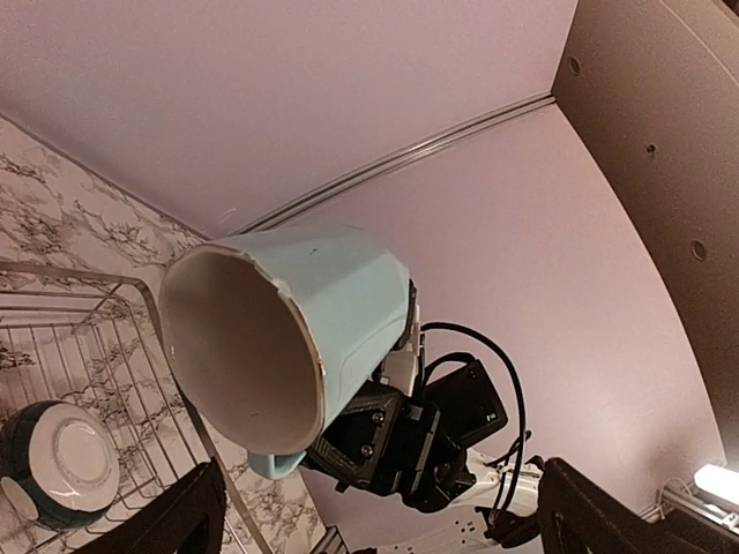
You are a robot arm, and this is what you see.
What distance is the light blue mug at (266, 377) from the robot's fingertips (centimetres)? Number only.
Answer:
7.4
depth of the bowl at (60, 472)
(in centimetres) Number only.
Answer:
19.7
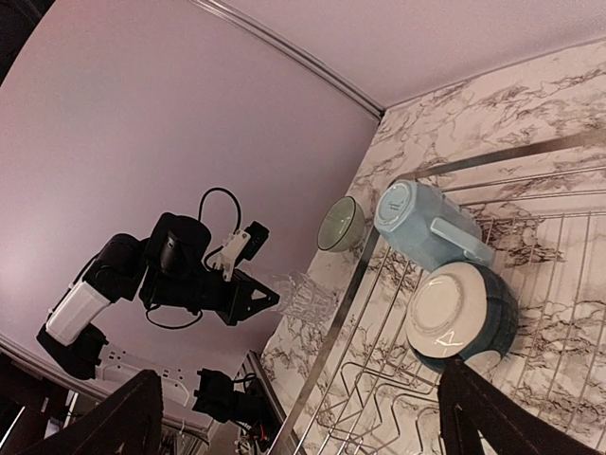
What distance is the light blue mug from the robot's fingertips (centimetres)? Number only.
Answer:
23.6
